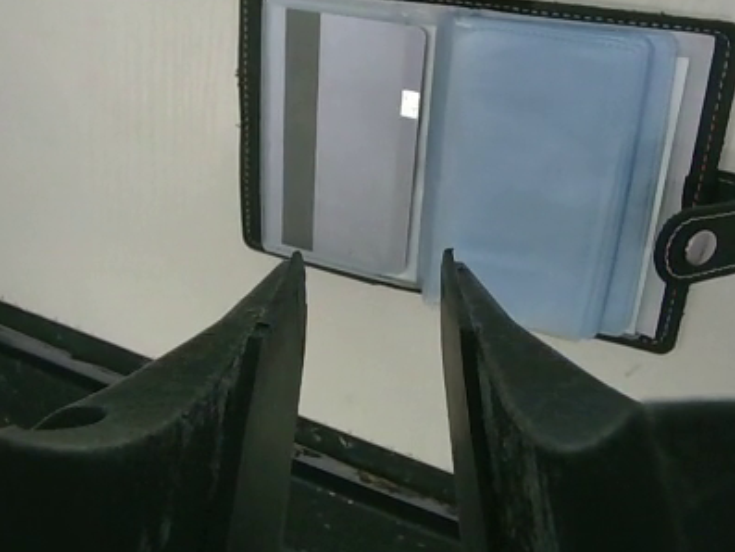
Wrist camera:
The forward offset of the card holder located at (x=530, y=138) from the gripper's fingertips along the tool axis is 2.7 inches.
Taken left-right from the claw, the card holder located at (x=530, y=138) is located 1.8 inches right.
